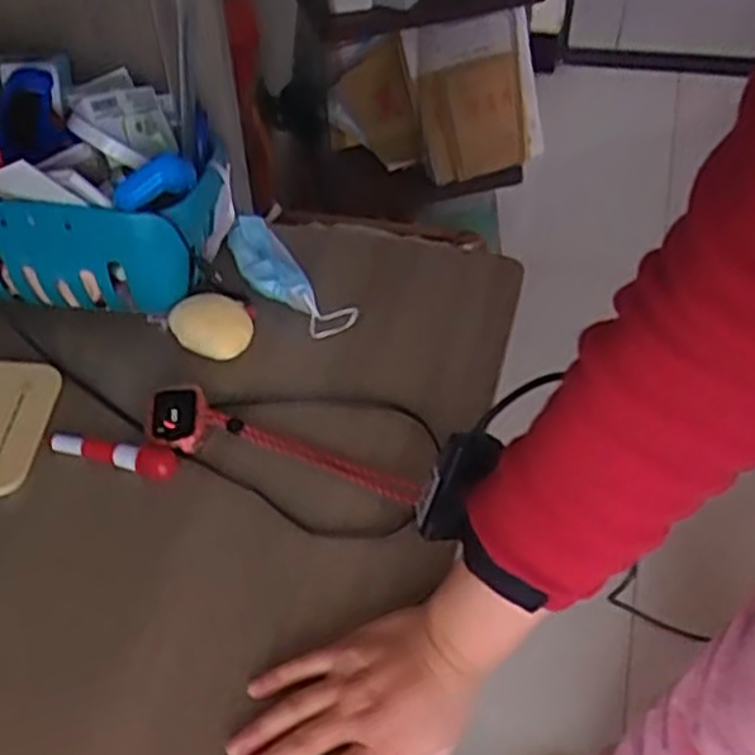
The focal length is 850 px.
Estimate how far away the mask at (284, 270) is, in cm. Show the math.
Edge pixels: (232, 227), (343, 331)
Actual size ≈ 13.6 cm
Size in the image = √((343 - 232)² + (331 - 227)²) = 152 px
Distance = focal length × actual size / size in the image = 850 × 13.6 / 152 = 76.1 cm
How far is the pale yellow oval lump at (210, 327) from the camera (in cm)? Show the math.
Edge pixels: (167, 327), (254, 327)
Actual size ≈ 7.3 cm
Size in the image = 254 - 167 = 87 px
Distance = focal length × actual size / size in the image = 850 × 7.3 / 87 = 71.3 cm
